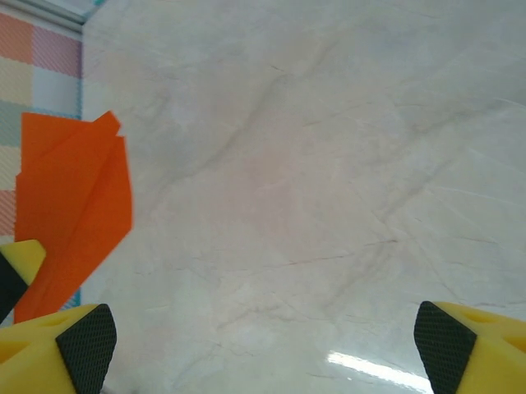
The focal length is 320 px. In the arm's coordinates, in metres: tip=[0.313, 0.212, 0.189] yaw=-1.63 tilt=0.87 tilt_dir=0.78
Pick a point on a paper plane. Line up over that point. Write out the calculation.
Paper plane: pixel (78, 197)
Going straight down, the gripper lands at: (429, 261)
Offset right in the image: about -0.231 m
Offset up in the image: about 0.051 m
Image right, in the arm's axes = (cos(yaw), sin(yaw)) = (cos(-1.63), sin(-1.63)) = (-0.059, -0.998)
Image up, in the arm's axes = (-sin(yaw), cos(yaw)) = (0.998, -0.059)
Move = offset right * image right + offset up * image up = -0.231 * (-0.059, -0.998) + 0.051 * (0.998, -0.059) = (0.065, 0.228) m
Target = tip + move = (0.313, 0.212) + (0.065, 0.228) = (0.378, 0.440) m
Distance to move = sqrt(0.065^2 + 0.228^2) = 0.237 m
Lined up before the move (within 0.02 m)? 0.237 >= 0.02, so no
